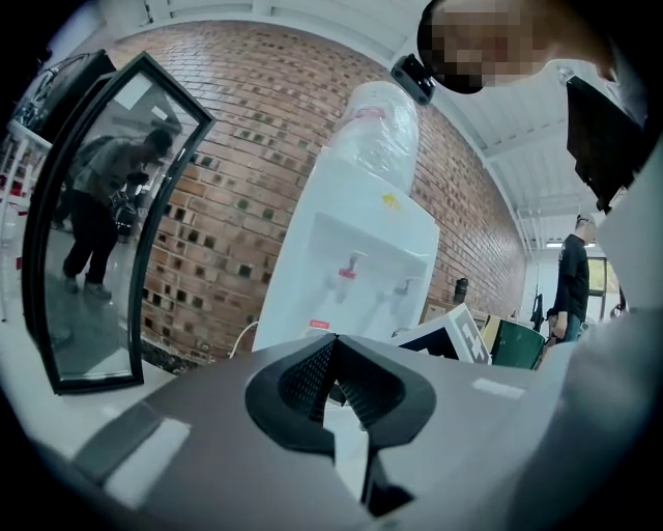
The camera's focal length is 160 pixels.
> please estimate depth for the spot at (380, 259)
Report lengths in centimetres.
25.0
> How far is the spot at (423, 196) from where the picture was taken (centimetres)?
81.6
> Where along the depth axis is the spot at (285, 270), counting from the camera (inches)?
8.1
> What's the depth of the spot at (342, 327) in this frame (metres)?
0.253
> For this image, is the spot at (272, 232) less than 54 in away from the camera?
yes
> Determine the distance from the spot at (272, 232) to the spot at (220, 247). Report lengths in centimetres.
20.3
